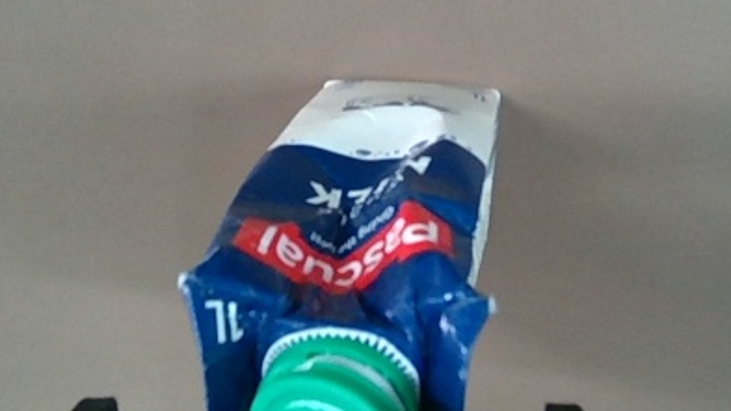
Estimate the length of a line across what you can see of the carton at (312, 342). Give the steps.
Physical span ≈ 5.1 cm
Endpoints: (197, 338), (472, 348)
Span in pixels = sqrt((472 - 197)^2 + (348 - 338)^2) = 275 px
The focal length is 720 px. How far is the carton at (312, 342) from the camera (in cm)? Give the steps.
Depth = focal length * physical span / span in pixels = 720 * 5.1 / 275 = 13.4 cm
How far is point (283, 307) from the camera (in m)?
0.134
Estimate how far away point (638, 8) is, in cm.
28.1
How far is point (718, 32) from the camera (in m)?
0.280
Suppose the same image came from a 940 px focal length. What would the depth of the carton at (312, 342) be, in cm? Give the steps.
Depth = focal length * physical span / span in pixels = 940 * 5.1 / 275 = 17.4 cm
